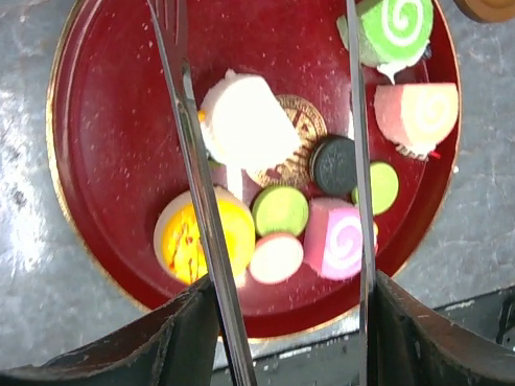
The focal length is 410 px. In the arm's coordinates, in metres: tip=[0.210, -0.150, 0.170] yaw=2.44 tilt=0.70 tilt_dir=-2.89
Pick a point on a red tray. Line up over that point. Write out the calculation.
Red tray: at (263, 24)
Going straight down, the gripper lands at: (195, 190)
Error right in the image ≈ 0.052 m
Error up in the image ≈ 0.108 m
Image right, in the arm's axes = (cos(yaw), sin(yaw)) = (cos(2.44), sin(2.44)) = (-0.764, 0.645)
Image up, in the arm's axes = (-sin(yaw), cos(yaw)) = (-0.645, -0.764)
Move = error right * image right + error up * image up = 0.052 * (-0.764, 0.645) + 0.108 * (-0.645, -0.764) = (-0.109, -0.049) m
New position = tip + move = (0.210, -0.150) + (-0.109, -0.049) = (0.101, -0.199) m
Length of the move = sqrt((-0.109)^2 + (-0.049)^2) = 0.120 m
Lined up already (within 0.02 m)? 0.120 >= 0.02, so no
